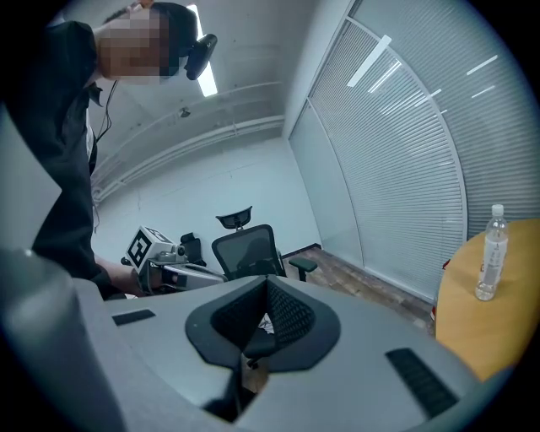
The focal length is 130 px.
The chair at (250, 251) is at a depth of 1.04 m.
Checking point (327, 169) against point (241, 142), the one with less depth is point (327, 169).
From the lens, point (159, 167) is about 2.57 m away.
